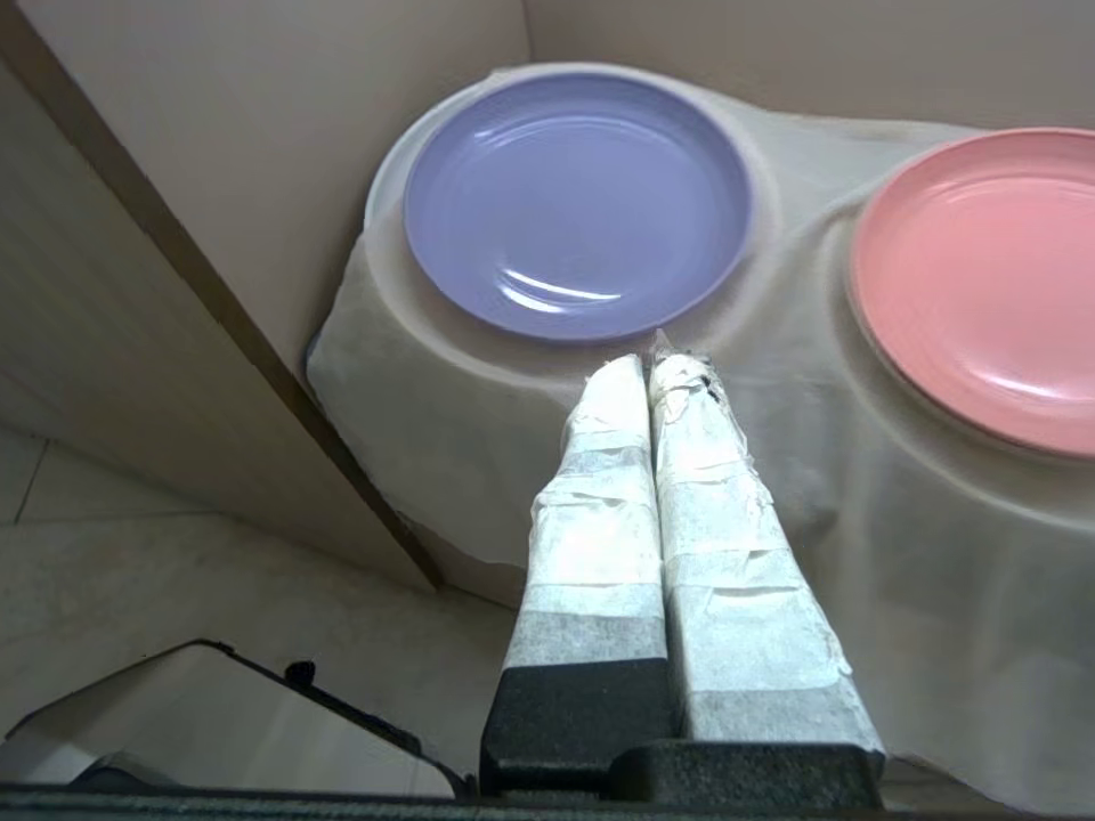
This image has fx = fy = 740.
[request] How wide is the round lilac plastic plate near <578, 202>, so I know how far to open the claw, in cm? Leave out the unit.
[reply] 20.2
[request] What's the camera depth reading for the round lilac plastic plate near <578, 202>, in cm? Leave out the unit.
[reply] 44.0
